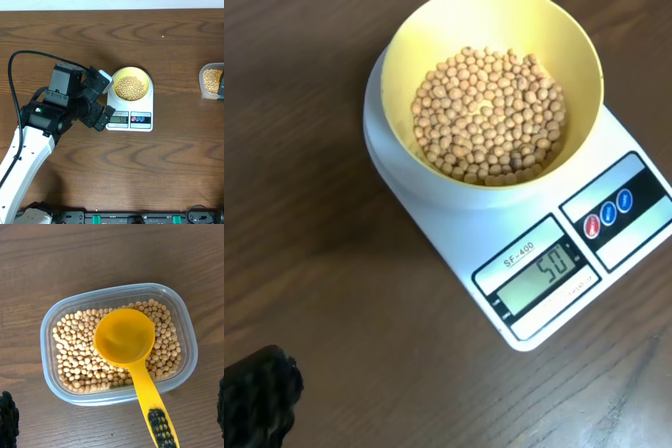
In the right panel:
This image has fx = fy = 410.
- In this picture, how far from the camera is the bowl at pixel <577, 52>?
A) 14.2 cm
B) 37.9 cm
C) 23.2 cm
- C
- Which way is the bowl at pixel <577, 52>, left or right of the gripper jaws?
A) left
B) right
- B
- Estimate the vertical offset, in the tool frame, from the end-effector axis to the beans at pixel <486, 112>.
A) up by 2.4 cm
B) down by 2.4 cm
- A
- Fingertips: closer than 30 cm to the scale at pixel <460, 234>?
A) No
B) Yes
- B
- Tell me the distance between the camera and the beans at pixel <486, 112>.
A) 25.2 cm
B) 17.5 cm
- A
